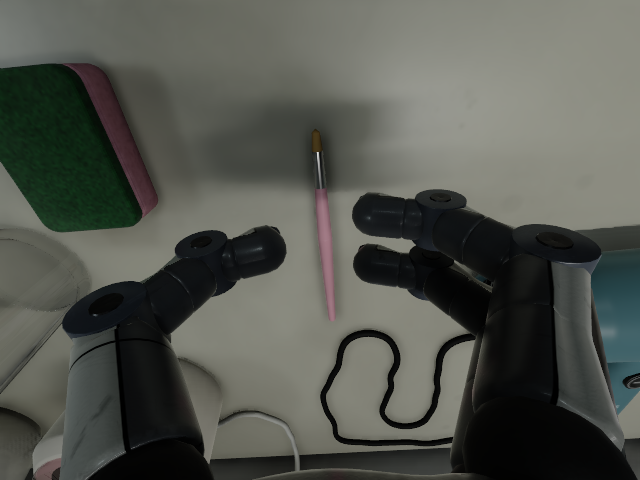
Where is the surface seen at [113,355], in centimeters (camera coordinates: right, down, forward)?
(-4.5, 2.5, 6.2)

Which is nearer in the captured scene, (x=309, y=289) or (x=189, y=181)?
(x=189, y=181)

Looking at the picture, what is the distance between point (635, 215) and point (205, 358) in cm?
35.3

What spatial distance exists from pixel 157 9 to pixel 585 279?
0.189m

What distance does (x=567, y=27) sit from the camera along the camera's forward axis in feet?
0.453

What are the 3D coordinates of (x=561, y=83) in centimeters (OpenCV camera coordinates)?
(12.7, -8.2, 15.1)

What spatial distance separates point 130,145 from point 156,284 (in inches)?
4.46

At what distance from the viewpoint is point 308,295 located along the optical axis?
0.749 ft

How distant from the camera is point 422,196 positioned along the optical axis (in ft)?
0.319

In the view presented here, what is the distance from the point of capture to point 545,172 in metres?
0.176

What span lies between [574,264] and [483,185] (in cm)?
13.4

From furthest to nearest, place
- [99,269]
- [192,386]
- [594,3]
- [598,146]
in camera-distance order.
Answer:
[192,386] > [99,269] > [598,146] > [594,3]

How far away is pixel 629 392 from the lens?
0.215m

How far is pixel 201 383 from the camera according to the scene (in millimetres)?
263

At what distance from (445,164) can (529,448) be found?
0.537 feet

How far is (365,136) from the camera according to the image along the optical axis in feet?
0.538

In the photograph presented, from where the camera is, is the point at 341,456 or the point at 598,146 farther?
the point at 341,456

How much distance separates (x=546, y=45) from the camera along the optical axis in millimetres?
142

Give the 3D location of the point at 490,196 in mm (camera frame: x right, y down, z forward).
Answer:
(110, -28, 184)

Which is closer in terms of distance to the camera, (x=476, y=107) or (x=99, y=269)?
(x=476, y=107)

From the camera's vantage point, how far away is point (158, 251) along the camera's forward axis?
205 millimetres

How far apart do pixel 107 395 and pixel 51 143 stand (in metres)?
0.143

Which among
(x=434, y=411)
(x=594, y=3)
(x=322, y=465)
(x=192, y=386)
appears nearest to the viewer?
(x=594, y=3)
